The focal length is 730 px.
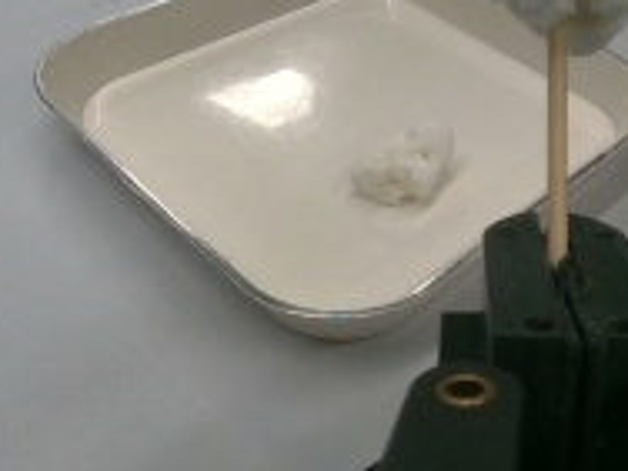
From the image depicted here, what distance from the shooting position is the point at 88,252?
8.16 inches

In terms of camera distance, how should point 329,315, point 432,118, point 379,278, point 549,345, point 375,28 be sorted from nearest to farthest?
point 549,345 → point 329,315 → point 379,278 → point 432,118 → point 375,28

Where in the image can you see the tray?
[268,288]

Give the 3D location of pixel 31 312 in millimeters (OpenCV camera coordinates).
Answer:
(-67, 19, 195)

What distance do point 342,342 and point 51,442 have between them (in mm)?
65

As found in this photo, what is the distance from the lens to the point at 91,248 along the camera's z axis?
0.21 m

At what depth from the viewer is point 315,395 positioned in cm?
17.1

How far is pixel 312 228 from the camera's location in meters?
0.21

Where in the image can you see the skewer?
(556, 115)

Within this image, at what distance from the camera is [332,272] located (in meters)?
0.20

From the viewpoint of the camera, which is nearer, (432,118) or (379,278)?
(379,278)

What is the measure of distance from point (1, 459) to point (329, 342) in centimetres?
7.2

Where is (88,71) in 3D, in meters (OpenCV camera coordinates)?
(-0.069, -0.052, 0.250)

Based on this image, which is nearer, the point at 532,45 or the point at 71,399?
the point at 71,399

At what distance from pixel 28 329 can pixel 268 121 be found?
0.306 ft

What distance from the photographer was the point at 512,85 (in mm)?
249

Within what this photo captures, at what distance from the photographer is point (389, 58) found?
0.866ft

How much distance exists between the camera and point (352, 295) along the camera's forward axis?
0.19 metres

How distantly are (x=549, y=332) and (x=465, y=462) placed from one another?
2.2 cm
